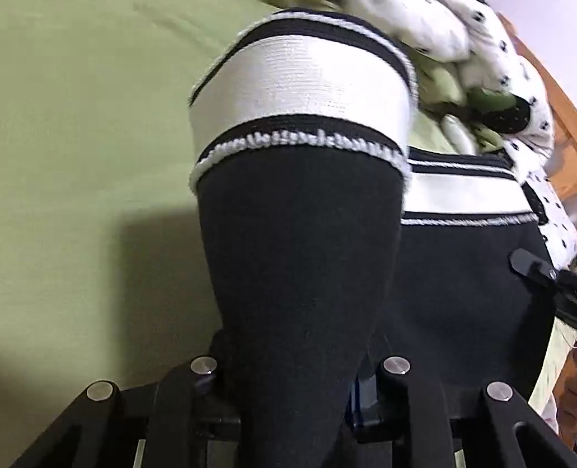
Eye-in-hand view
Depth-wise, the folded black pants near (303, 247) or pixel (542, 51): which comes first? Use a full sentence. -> From the camera's viewpoint, the closer of the folded black pants near (303, 247) and pixel (542, 51) is the folded black pants near (303, 247).
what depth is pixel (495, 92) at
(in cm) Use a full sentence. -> The camera depth at pixel (495, 92) is 62.0 centimetres.
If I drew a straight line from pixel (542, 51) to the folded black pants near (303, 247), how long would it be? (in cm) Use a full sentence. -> Taking depth into account, pixel (542, 51) and the folded black pants near (303, 247) are 167.6 centimetres apart.
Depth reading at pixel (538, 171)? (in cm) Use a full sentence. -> From the lens, pixel (538, 171) is about 105.1 centimetres away.
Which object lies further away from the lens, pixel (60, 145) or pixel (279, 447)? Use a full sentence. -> Comparing pixel (60, 145) with pixel (279, 447), the object at greater depth is pixel (60, 145).
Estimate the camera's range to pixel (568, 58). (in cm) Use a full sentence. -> The camera sees pixel (568, 58) at a depth of 96.8 centimetres.
